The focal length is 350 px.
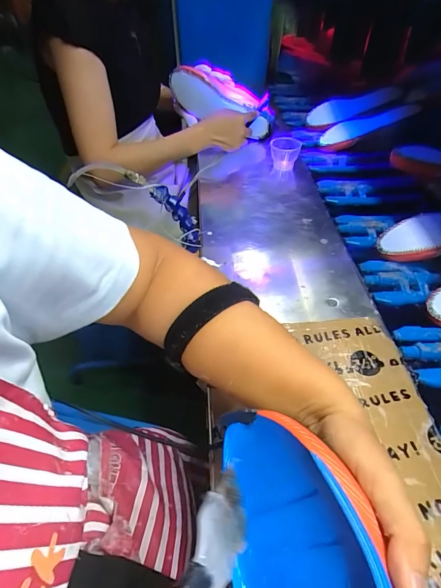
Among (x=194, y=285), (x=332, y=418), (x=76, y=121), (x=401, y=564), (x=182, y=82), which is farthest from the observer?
(x=182, y=82)

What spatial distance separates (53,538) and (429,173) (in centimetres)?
74.5

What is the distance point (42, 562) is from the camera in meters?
0.164

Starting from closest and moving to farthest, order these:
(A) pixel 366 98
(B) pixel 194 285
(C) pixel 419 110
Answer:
(B) pixel 194 285 → (C) pixel 419 110 → (A) pixel 366 98

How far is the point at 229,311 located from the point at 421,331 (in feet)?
1.210

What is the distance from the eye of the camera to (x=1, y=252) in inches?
6.82

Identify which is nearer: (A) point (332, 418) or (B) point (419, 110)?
(A) point (332, 418)

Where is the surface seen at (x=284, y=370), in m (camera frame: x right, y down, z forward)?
(0.044, 0.053, 0.239)

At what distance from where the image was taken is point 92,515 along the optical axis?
285mm

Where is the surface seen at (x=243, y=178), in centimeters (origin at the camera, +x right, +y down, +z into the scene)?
(4.9, -24.0, 72.1)

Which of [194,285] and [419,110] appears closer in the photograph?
[194,285]

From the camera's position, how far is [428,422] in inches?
14.27

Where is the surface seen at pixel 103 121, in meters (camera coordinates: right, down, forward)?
(-0.207, -0.306, 0.614)

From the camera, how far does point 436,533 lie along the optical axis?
0.976 feet

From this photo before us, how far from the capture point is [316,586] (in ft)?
0.594

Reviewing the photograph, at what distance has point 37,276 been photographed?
0.193m

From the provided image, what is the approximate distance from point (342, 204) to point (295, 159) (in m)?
0.139

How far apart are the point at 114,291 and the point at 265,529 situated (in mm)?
182

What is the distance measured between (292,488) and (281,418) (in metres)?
0.040

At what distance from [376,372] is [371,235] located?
1.085ft

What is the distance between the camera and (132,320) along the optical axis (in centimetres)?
29.3

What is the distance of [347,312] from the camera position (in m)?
0.473

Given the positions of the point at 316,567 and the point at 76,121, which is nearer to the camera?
the point at 316,567
